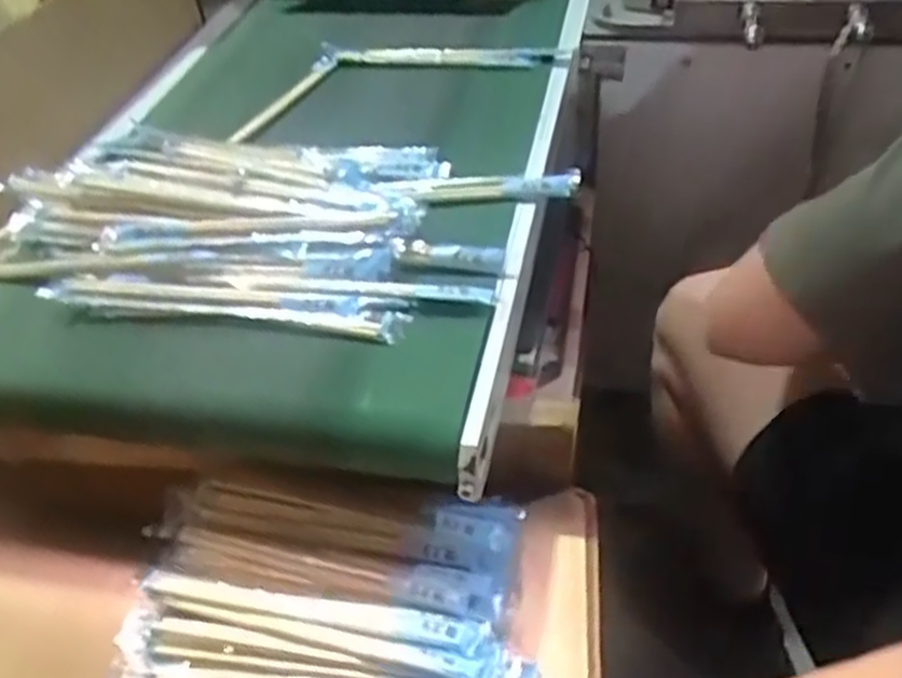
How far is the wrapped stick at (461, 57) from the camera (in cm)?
81.7
